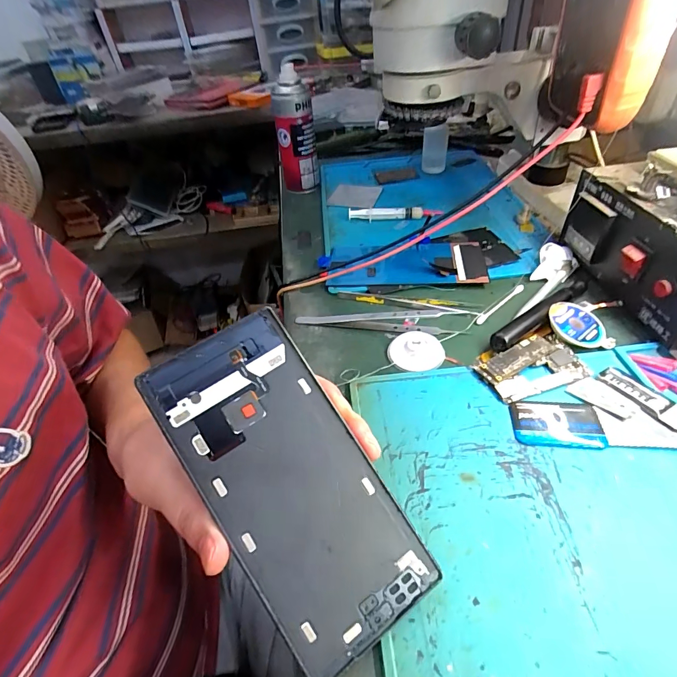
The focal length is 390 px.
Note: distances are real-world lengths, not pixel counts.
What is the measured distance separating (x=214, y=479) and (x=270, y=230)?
91.1 cm

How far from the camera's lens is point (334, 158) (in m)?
0.678

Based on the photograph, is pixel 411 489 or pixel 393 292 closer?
pixel 411 489

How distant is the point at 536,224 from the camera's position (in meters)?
0.462

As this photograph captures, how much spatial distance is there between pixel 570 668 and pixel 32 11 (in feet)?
4.716

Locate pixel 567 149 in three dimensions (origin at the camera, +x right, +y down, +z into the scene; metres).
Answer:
(0.269, -0.222, 0.463)

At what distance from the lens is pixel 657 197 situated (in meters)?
0.305

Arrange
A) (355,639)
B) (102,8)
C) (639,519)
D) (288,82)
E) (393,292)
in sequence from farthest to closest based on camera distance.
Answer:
(102,8), (288,82), (393,292), (639,519), (355,639)

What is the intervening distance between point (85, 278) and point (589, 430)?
391 millimetres

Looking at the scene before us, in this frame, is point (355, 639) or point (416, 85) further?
point (416, 85)

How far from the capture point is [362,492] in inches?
7.81

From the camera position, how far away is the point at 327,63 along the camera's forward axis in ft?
2.895

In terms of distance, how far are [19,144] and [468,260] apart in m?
0.785

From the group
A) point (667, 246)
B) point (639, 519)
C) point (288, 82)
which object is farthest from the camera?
point (288, 82)

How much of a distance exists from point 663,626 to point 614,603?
2.0 centimetres

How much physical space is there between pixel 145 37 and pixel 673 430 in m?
1.372

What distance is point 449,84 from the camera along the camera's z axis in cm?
38.5

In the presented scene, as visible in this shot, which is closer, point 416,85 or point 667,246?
point 667,246

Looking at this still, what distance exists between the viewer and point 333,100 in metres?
0.779

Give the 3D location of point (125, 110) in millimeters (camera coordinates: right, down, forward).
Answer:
(-460, -493, 853)

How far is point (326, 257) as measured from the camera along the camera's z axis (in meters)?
0.433

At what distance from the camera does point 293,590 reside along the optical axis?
18.0 centimetres

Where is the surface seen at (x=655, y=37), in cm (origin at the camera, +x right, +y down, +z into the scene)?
(20.7, -19.7, 25.7)
